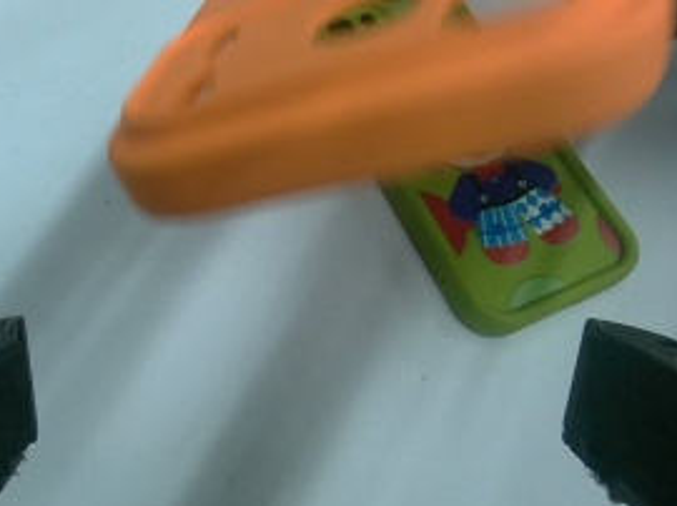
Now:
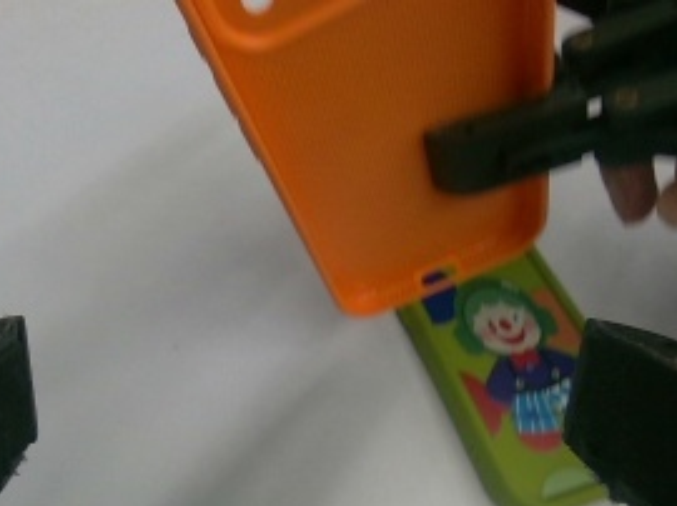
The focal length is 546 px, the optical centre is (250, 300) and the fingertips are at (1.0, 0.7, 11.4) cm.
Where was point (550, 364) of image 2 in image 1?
[516, 177]
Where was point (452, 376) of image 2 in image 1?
[412, 197]
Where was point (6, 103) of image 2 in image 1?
out of view
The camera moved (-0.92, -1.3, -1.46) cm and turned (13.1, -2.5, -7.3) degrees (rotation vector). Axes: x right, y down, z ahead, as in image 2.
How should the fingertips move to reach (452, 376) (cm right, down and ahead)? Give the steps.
In image 1: (412, 197)
Lens distortion: small
With the camera's turn undone = (412, 197) rotated by (-13.1, 2.5, 7.3) degrees = (440, 345)
Disparity in y = 345 − 376 = -31 px
Pixels from centre = 345 − 300 = 45 px
Depth = (focal length × move down − pixels from centre × move ahead) ÷ disparity = (546 × (-1.3) − 45 × (-1.46)) ÷ (-31) = (-709.8 − (-65.7)) ÷ (-31) = -644.1 ÷ (-31) = 20.8 cm
Right of the camera = (x − centre x) × depth ÷ focal length = (452 − 250) × 20.8 ÷ 546 = 7.7 cm
Down from the camera = (y − centre y) × depth ÷ focal length = (376 − 300) × 20.8 ÷ 546 = 2.9 cm
From the fingertips = (right, down, depth) − fingertips = (7.7, 2.9, 20.8) − (1.0, 0.7, 11.4) = (6.7, 2.2, 9.4) cm
Between the fingers? no
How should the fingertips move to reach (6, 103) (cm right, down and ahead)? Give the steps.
In image 1: out of view, so can't triangulate
Estimated depth ≈ 28.3 cm
Right of the camera ≈ -12.8 cm
Down from the camera ≈ -10.3 cm
From the fingertips = (right, down, depth) − fingertips = (-12.8, -10.3, 28.3) − (1.0, 0.7, 11.4) = (-13.8, -11.0, 16.9) cm
Between the fingers? no
